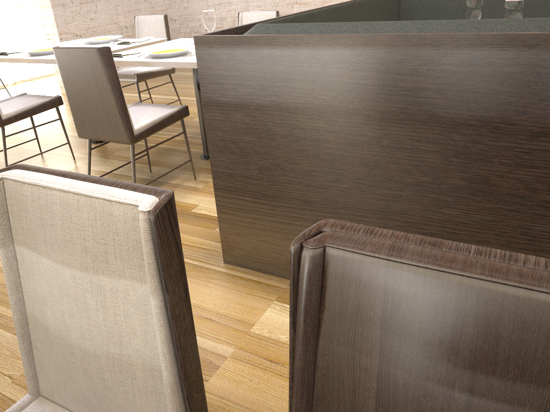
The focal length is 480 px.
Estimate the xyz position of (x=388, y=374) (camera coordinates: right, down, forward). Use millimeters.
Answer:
(121, 201, 505)

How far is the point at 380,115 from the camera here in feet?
4.97

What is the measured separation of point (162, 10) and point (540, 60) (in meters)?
6.64

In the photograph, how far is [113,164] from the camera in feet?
11.2

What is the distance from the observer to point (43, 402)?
2.96 ft

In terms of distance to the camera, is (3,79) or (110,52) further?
(3,79)

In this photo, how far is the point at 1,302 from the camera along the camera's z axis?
198 centimetres

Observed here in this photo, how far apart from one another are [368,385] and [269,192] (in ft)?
4.42

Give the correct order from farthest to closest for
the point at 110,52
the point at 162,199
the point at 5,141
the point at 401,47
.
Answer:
the point at 5,141 → the point at 110,52 → the point at 401,47 → the point at 162,199

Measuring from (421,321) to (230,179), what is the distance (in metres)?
1.50

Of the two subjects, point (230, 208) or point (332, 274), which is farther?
point (230, 208)

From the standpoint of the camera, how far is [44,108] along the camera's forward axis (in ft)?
10.8

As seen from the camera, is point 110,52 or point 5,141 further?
point 5,141

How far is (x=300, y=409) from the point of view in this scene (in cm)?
57

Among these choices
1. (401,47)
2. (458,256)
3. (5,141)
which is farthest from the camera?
(5,141)

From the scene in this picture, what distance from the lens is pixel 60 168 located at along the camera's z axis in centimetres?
341

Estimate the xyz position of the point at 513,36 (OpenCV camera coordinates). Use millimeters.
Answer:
(629, -395, 1256)

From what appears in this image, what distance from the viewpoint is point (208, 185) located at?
2946mm

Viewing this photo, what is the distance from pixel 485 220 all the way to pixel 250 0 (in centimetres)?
563

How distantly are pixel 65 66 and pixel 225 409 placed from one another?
189 cm

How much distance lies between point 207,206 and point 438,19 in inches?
82.5

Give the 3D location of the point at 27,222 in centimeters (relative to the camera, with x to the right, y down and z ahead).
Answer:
(-39, 6, 76)

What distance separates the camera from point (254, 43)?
163cm
